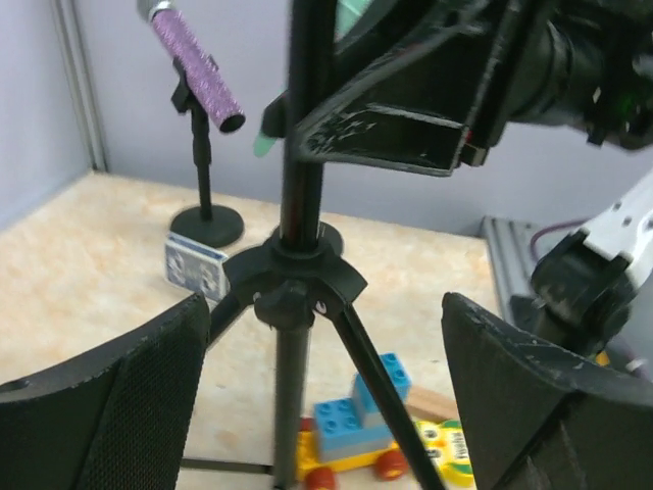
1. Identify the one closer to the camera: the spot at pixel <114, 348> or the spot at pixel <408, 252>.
spot at pixel <114, 348>
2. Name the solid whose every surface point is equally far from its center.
A sphere
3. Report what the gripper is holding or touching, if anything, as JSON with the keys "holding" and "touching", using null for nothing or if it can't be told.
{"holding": null, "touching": null}
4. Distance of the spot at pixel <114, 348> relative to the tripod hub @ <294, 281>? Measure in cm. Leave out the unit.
11.4
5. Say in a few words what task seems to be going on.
Possibly grasping or moving a black tripod stand
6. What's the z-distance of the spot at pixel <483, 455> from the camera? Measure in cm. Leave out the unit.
10.7
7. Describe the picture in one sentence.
A black tripod stand rises between two dark gripper fingers over a light tabletop, with a glittery purple microphone on a small stand, toy blocks and robot arm parts around it.
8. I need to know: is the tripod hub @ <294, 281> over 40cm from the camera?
no
